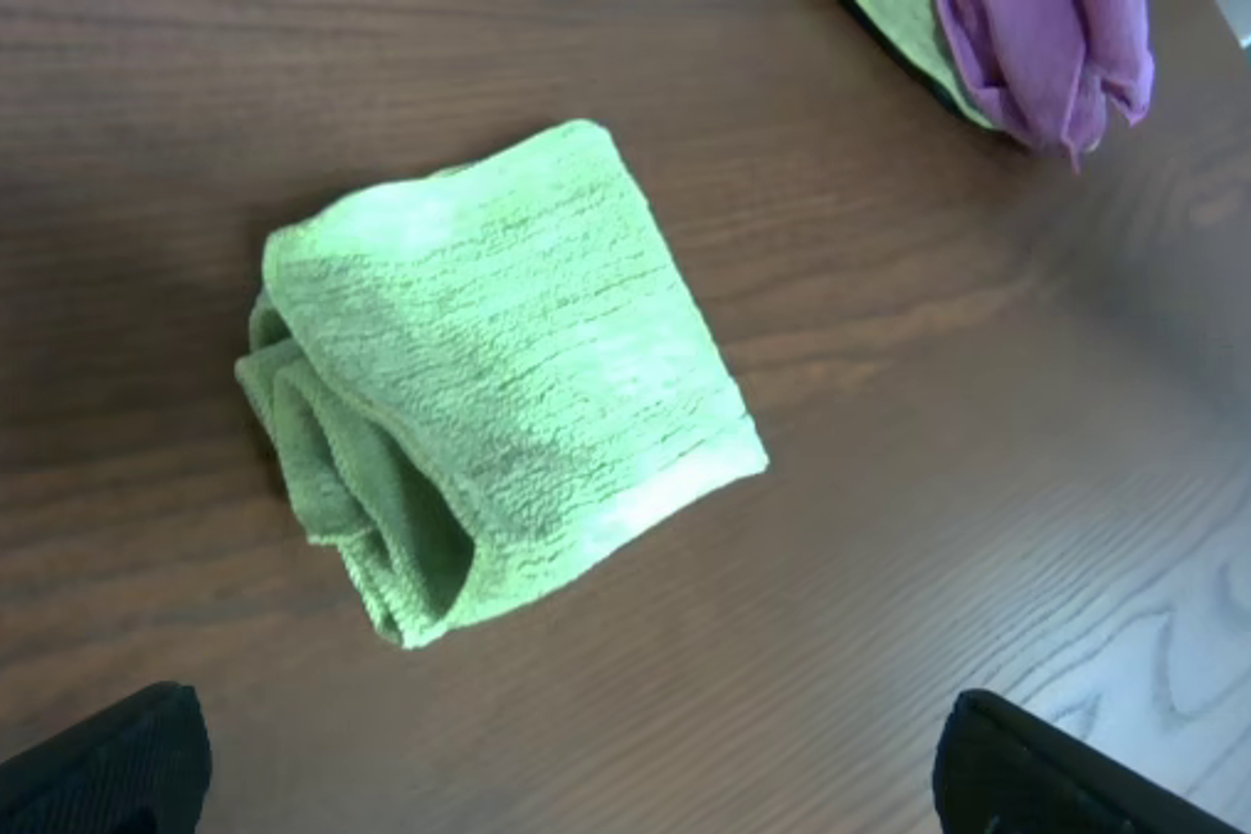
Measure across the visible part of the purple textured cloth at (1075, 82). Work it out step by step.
Physical size: about 9.6 cm
Edges: (963, 82), (1151, 82)
Size in pixels = 1151 - 963 = 188 px
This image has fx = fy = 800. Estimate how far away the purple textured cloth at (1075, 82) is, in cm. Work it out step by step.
Depth = focal length * physical size / size in pixels = 800 * 9.6 / 188 = 40.9 cm
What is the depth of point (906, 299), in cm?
39.1
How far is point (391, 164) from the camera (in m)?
0.28
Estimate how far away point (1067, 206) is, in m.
0.49
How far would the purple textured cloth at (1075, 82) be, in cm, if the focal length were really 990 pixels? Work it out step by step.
Depth = focal length * physical size / size in pixels = 990 * 9.6 / 188 = 50.6 cm
